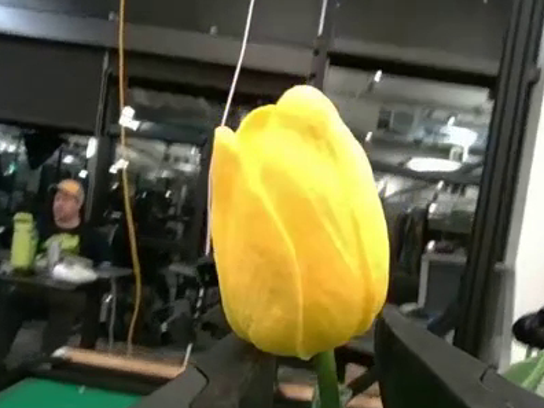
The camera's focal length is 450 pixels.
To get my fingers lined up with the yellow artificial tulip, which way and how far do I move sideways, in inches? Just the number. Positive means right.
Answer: -0.3
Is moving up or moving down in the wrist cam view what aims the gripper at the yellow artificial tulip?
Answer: up
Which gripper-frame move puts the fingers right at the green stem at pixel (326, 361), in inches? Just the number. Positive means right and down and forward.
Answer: [-0.1, +0.0, -0.5]
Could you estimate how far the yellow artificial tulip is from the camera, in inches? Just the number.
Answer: 3.3
